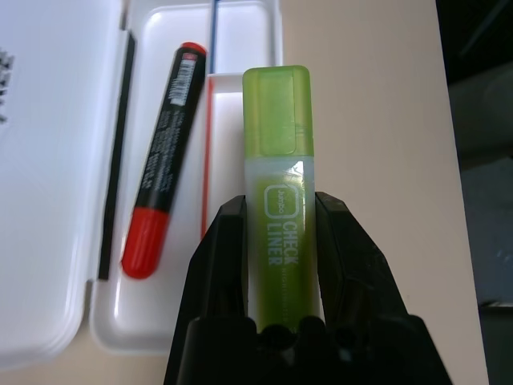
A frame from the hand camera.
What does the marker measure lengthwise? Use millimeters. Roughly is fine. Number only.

124

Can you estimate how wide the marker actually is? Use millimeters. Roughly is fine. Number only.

16

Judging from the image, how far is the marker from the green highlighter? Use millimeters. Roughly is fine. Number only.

69

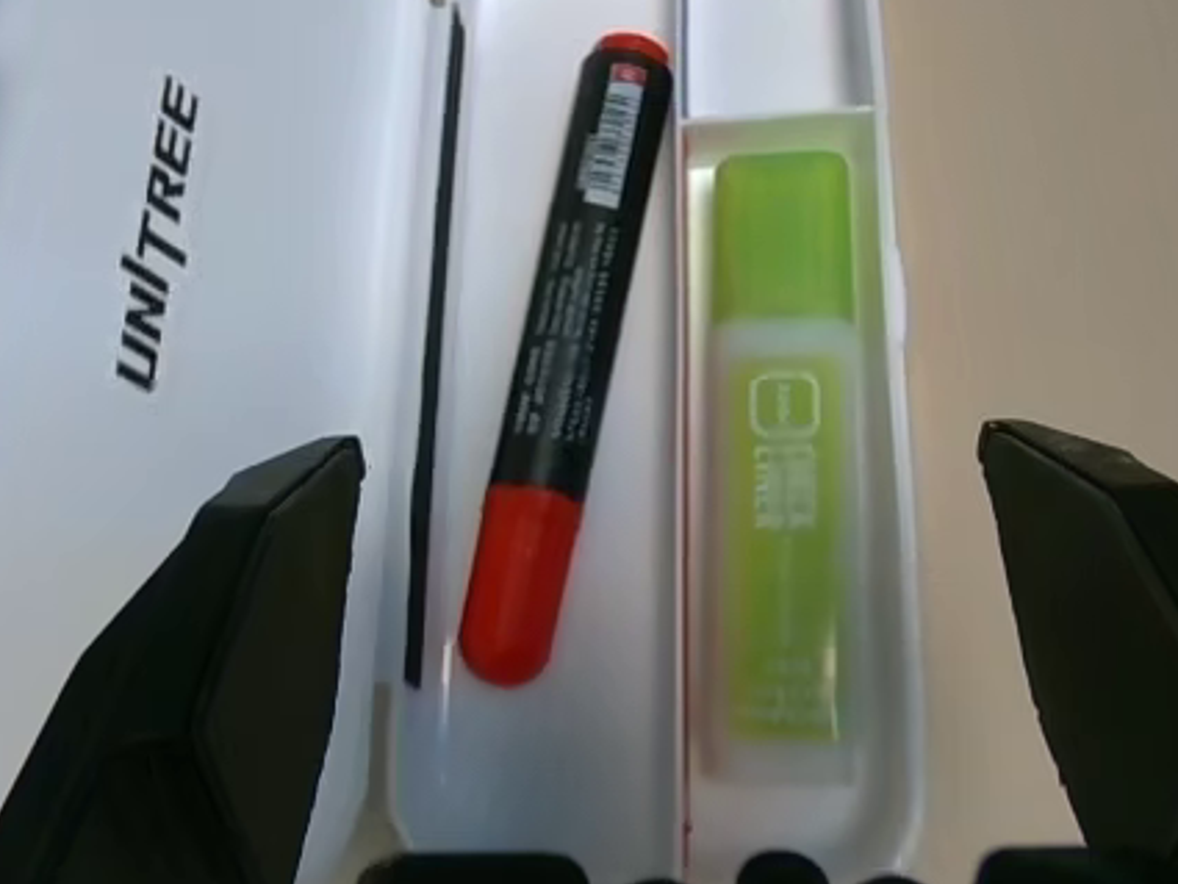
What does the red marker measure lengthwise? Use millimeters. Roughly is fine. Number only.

125

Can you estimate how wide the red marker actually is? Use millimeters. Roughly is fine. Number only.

17

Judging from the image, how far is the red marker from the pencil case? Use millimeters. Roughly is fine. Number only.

71

